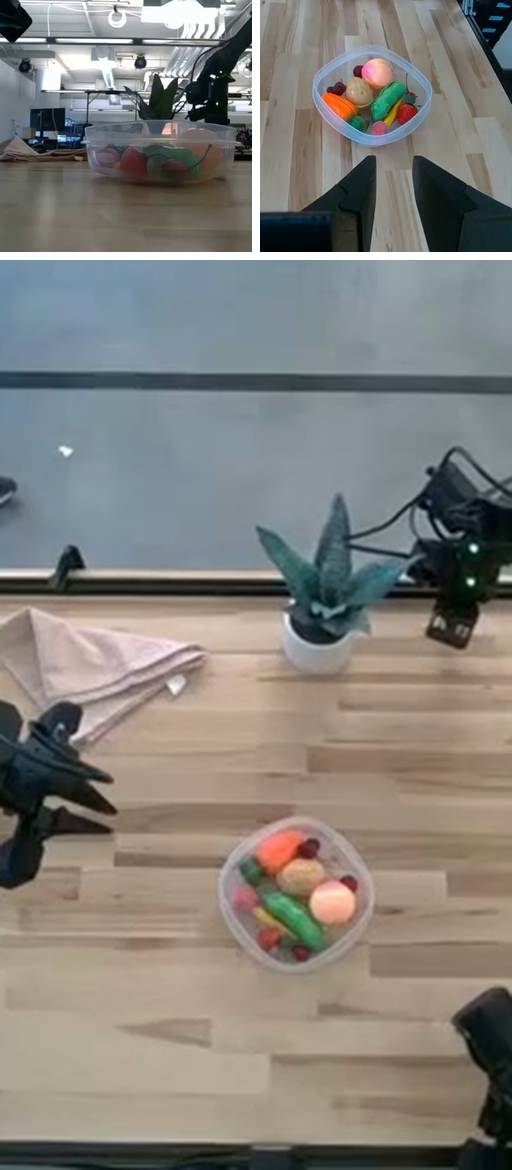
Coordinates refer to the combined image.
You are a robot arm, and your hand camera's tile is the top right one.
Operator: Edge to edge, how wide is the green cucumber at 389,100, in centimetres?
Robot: Roughly 2.8 cm
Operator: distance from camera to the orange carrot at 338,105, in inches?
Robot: Roughly 13.5 in
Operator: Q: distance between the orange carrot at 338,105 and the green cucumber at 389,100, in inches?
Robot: Roughly 3.1 in
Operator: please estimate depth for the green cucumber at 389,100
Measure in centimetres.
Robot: Roughly 36.0 cm
